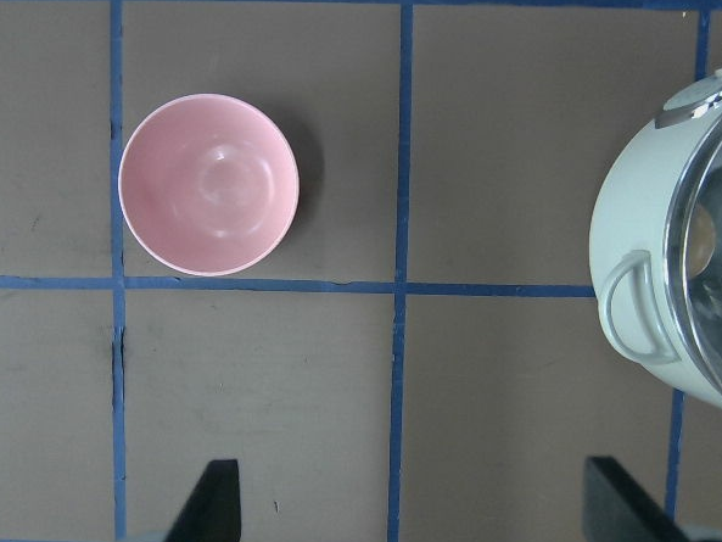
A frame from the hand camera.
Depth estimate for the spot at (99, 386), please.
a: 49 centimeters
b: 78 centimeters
a
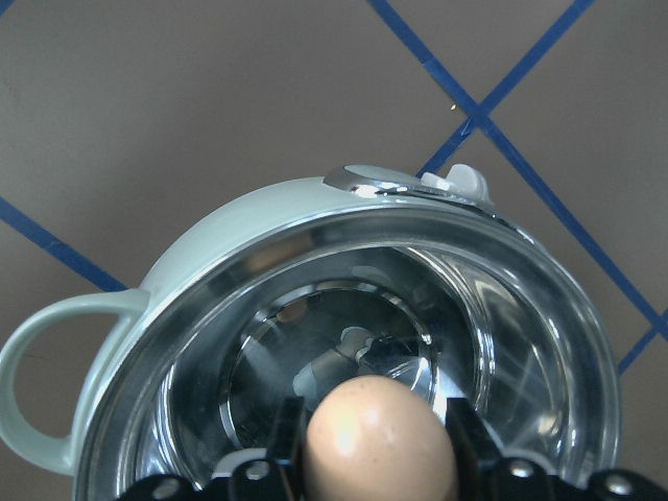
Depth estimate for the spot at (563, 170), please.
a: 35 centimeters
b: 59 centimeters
a
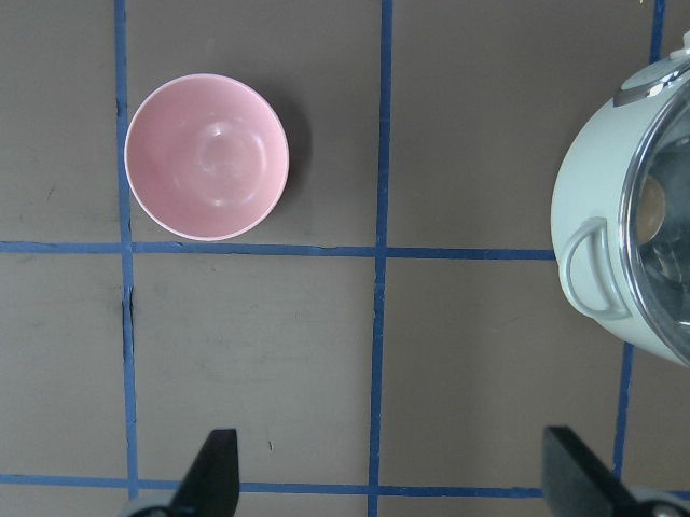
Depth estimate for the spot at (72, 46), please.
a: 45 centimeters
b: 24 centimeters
a
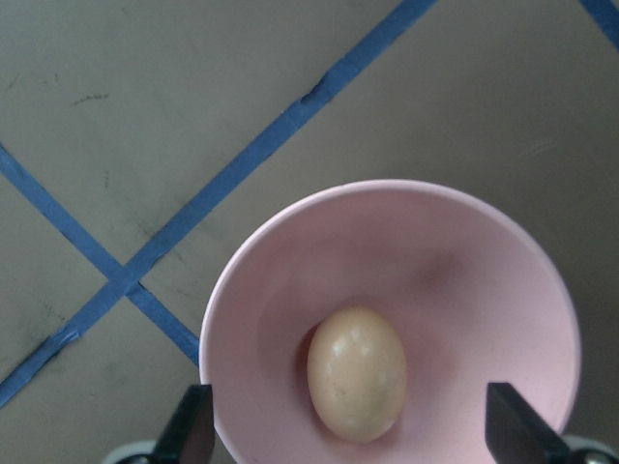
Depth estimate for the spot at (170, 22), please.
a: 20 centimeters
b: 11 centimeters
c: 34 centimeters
a
